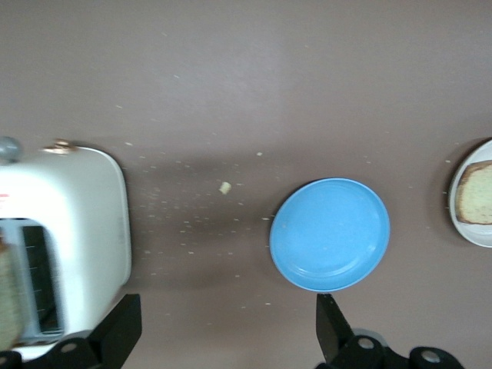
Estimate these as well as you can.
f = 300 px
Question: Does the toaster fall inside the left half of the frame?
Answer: Yes

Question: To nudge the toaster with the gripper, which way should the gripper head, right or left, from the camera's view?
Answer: Left

